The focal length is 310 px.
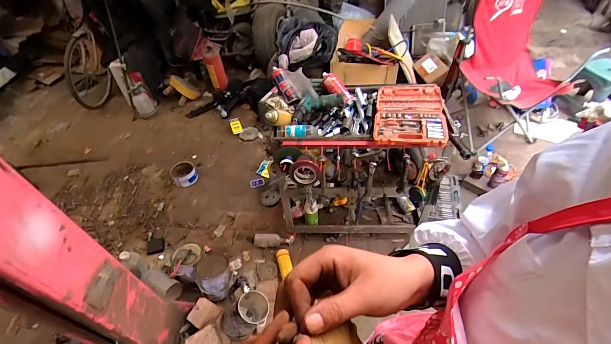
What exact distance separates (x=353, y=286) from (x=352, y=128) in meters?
1.016

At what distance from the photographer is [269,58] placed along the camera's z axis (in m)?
2.310

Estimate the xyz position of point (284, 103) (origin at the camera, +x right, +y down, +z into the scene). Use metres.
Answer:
(-0.089, -0.282, 1.282)

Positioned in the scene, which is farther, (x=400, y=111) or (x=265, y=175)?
(x=265, y=175)

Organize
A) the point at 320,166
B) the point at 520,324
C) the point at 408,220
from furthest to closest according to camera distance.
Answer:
the point at 408,220 → the point at 320,166 → the point at 520,324

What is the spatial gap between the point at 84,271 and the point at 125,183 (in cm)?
131.3

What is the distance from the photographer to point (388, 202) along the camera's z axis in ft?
5.426

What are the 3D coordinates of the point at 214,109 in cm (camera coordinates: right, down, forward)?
(-71.9, -49.7, 245.3)

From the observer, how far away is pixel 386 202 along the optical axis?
1.653 m

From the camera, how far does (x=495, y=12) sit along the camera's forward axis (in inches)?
67.16

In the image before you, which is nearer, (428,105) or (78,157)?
(428,105)

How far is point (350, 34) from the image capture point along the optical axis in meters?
2.650

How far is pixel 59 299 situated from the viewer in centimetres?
80.8

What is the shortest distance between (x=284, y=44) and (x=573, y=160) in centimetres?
226.3

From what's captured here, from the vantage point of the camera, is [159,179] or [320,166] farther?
[159,179]

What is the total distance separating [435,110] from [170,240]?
1.514 metres

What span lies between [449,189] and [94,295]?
1.675 m

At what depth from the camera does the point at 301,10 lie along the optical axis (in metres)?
2.384

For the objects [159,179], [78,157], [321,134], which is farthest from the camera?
[78,157]

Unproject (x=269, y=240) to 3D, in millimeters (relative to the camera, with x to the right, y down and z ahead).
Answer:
(-194, 364, 1653)

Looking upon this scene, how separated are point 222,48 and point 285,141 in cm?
170.9

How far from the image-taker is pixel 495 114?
2.158m

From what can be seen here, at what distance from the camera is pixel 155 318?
117.2cm
